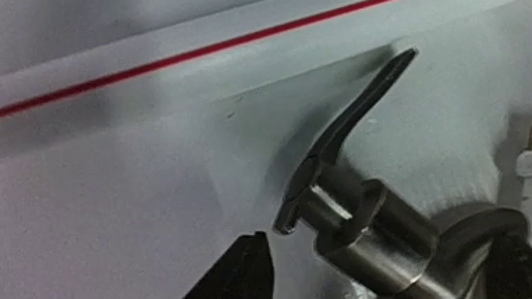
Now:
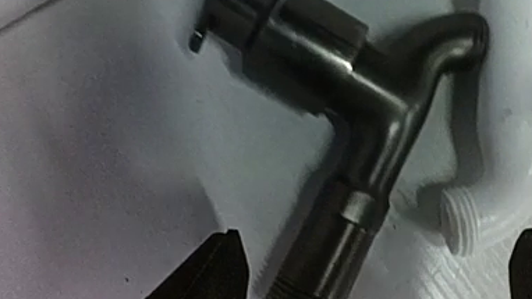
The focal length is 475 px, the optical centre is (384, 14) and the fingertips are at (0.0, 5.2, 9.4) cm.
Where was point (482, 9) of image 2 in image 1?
[526, 209]
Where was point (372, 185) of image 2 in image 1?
out of view
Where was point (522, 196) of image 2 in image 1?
out of view
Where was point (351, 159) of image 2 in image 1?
out of view
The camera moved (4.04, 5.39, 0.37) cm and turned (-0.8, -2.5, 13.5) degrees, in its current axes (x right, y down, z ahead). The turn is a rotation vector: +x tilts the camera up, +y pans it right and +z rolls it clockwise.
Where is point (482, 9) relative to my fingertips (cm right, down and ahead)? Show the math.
Same point in image 1: (526, 209)
Lens distortion: too large to triangulate
Estimated depth: about 14.8 cm
Right of the camera = (x - centre x) * depth / focal length = (482 - 384) * 14.8 / 475 = 3.1 cm
Down from the camera = (y - centre y) * depth / focal length = (9 - 14) * 14.8 / 475 = -0.2 cm
Offset = (right, down, depth) - fingertips = (3.1, -0.2, 14.8) - (0.0, 5.2, 9.4) = (3.1, -5.4, 5.4) cm
Would the fingertips close on that exact spot? no
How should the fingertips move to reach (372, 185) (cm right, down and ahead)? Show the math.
Same point in image 1: out of view, so can't triangulate
Estimated depth: about 11.8 cm
Right of the camera: about -0.3 cm
Down from the camera: about 4.4 cm
Offset = (right, down, depth) - fingertips = (-0.3, 4.4, 11.8) - (0.0, 5.2, 9.4) = (-0.3, -0.8, 2.4) cm
Would the fingertips close on that exact spot? no
